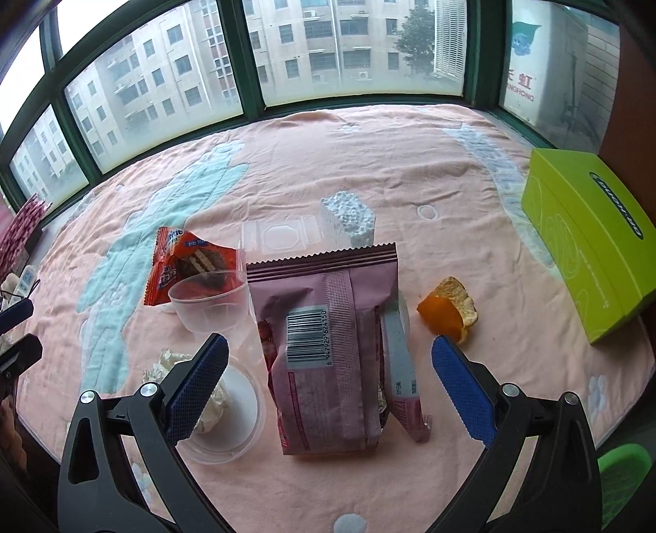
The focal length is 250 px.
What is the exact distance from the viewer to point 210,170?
0.403 meters

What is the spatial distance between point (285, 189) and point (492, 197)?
277 millimetres

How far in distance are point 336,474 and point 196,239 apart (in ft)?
0.723

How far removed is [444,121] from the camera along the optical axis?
44.2 centimetres

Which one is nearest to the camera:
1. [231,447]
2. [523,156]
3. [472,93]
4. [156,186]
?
[231,447]

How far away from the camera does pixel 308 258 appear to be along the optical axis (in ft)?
0.423

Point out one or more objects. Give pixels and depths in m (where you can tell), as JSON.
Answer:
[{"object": "green box", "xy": [591, 242]}, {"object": "clear plastic cup", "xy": [211, 304]}, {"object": "pink blanket", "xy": [410, 172], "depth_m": 0.312}, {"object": "shallow clear dish", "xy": [238, 414]}, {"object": "green basket", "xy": [623, 472]}, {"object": "smaller pink packet", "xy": [400, 369], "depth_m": 0.118}]

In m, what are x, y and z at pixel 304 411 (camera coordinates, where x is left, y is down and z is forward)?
(0.013, 0.076, 0.115)

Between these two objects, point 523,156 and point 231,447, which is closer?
point 231,447

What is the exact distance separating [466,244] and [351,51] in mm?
556

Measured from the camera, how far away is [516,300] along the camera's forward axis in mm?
184

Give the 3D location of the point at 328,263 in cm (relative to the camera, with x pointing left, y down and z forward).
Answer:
(0.1, -0.1, 12.8)

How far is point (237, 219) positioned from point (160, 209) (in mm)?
185

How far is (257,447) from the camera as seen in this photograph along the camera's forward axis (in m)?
0.140

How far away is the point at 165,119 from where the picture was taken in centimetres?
51.1

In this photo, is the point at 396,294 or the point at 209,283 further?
the point at 209,283

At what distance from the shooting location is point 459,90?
532mm

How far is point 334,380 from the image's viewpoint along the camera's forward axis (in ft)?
0.380
